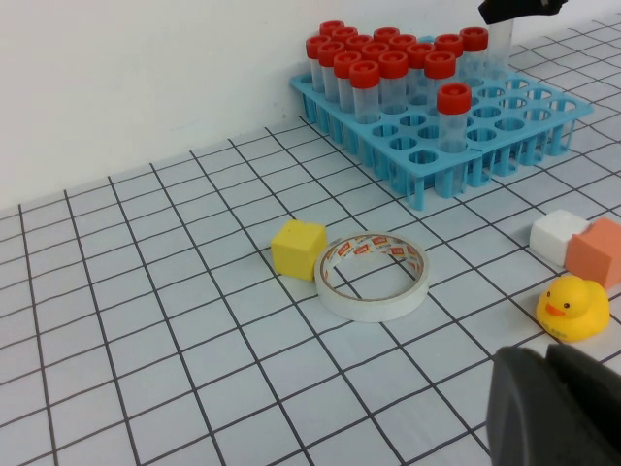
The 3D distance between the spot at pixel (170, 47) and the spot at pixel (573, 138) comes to 44 centimeters.
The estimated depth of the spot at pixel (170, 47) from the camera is 63 centimeters.
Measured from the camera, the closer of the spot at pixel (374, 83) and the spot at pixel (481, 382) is the spot at pixel (481, 382).
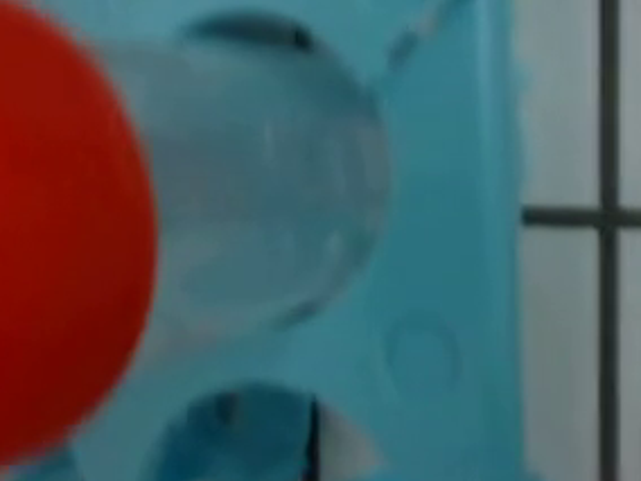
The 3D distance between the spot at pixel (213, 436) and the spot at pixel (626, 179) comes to 6 centimeters.
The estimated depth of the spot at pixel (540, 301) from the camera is 18 centimeters.
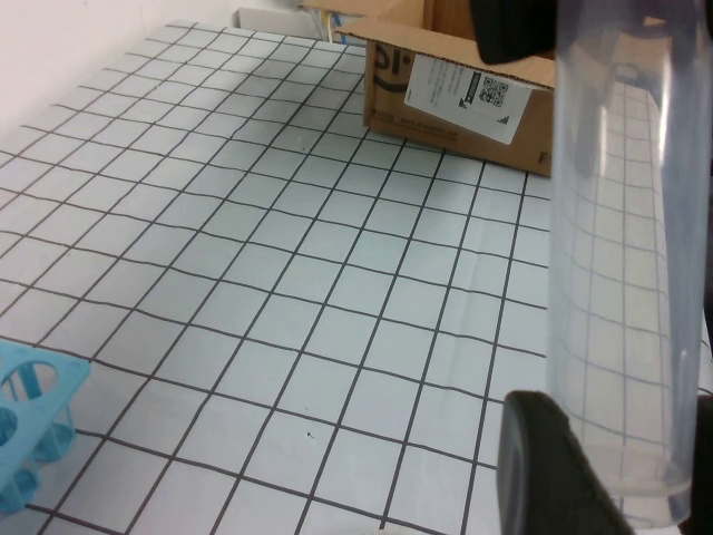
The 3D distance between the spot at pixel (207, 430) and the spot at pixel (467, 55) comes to 39 centimeters.
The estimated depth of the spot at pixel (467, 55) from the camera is 59 centimeters.
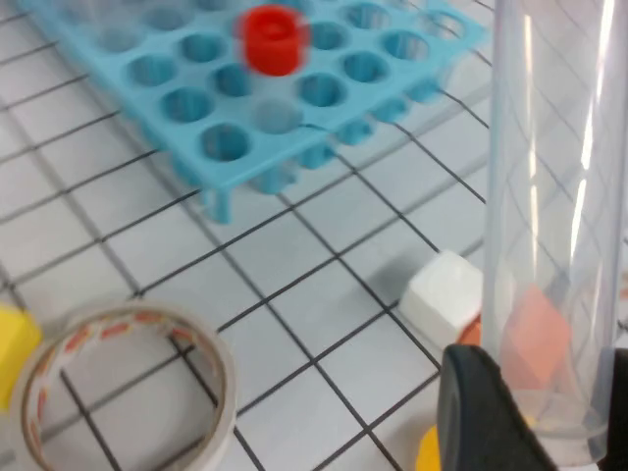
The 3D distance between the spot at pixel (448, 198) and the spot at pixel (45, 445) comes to 25 centimeters.
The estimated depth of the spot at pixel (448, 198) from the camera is 37 centimeters.
